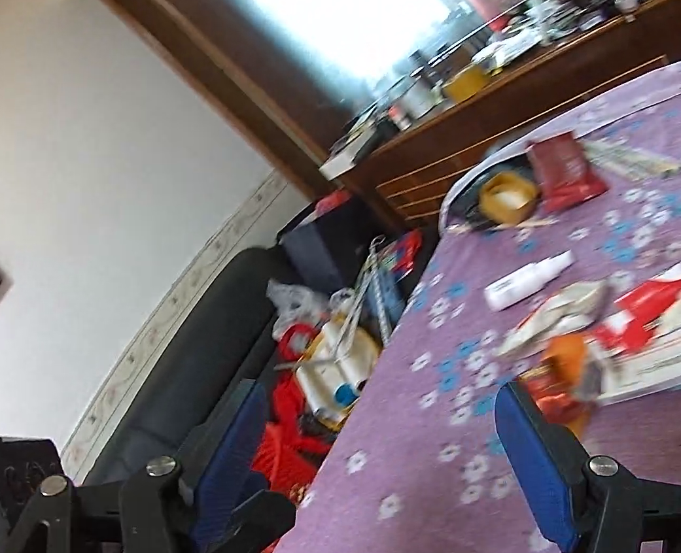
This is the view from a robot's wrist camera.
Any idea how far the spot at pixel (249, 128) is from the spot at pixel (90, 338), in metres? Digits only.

1.04

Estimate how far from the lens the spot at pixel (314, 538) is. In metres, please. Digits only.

0.36

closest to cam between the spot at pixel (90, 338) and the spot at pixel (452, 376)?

spot at pixel (452, 376)

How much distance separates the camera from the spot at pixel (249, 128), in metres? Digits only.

1.51

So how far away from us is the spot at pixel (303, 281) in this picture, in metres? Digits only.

1.47

